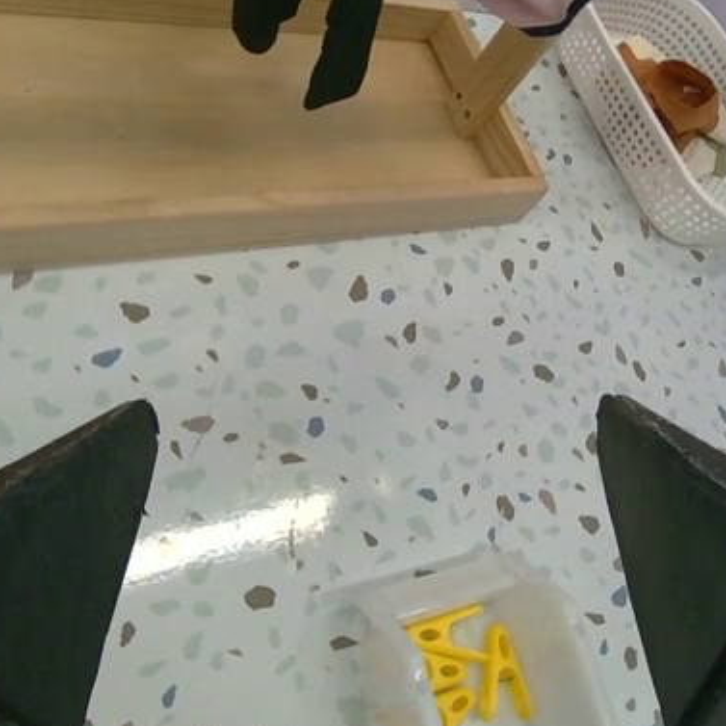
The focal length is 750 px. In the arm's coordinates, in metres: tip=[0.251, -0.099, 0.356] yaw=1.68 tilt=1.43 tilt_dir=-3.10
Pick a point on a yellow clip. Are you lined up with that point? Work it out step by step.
Yellow clip: pixel (503, 667)
Going straight down, the gripper lands at: (127, 640)
Offset right in the image ≈ 0.233 m
Offset up in the image ≈ -0.004 m
Image right, in the arm's axes = (cos(yaw), sin(yaw)) = (cos(1.68), sin(1.68)) = (-0.109, 0.994)
Image up, in the arm's axes = (-sin(yaw), cos(yaw)) = (-0.994, -0.109)
Move = offset right * image right + offset up * image up = 0.233 * (-0.109, 0.994) + (-0.004) * (-0.994, -0.109) = (-0.021, 0.232) m
Target = tip + move = (0.251, -0.099) + (-0.021, 0.232) = (0.230, 0.133) m
Distance to move = sqrt((-0.021)^2 + 0.232^2) = 0.233 m
Lined up (within 0.02 m)? 0.233 >= 0.02, so no
